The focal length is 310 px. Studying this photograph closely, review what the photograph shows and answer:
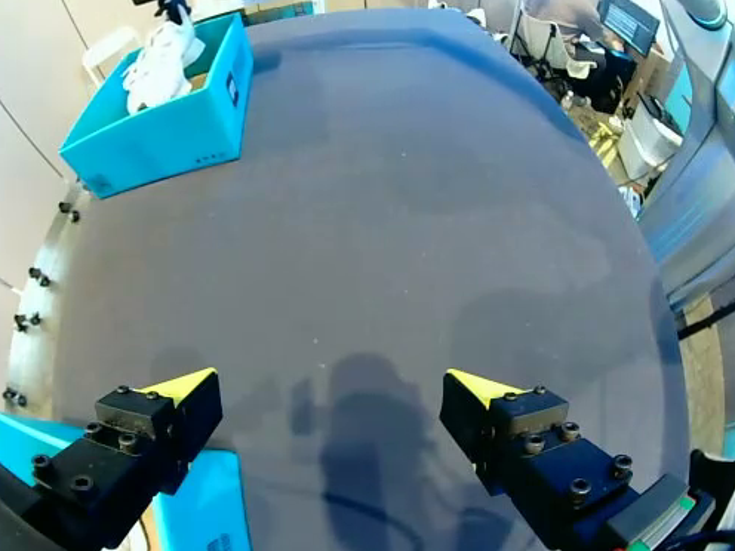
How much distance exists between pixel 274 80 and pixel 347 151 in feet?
0.930

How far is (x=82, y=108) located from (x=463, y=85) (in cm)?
245.2

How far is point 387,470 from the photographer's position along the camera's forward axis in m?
0.268

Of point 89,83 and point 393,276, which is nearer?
point 393,276

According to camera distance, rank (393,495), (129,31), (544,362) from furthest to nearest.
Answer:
1. (129,31)
2. (544,362)
3. (393,495)

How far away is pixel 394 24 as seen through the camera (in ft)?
2.176

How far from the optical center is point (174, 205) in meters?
0.400

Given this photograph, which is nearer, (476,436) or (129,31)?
(476,436)

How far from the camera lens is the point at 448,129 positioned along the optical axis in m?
0.459

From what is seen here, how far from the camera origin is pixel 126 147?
338 millimetres

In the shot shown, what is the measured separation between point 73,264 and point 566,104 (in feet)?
8.243

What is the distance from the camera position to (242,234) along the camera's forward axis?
376 millimetres

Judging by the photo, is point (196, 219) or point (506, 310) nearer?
point (506, 310)

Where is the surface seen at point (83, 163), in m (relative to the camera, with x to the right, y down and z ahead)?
(-0.455, -0.176, 0.326)

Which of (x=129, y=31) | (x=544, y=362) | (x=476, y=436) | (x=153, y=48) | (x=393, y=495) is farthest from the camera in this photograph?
(x=129, y=31)

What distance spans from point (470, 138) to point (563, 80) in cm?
204.8

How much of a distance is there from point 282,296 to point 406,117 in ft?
1.152

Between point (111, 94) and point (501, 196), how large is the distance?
0.766 metres

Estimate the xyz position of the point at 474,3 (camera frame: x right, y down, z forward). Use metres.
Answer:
(0.794, -1.781, 1.414)

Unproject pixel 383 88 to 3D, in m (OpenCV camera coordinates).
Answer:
(0.037, -0.346, 0.508)

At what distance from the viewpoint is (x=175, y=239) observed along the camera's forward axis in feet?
1.230

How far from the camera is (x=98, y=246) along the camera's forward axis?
1.220 ft

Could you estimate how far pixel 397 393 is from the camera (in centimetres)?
30.1
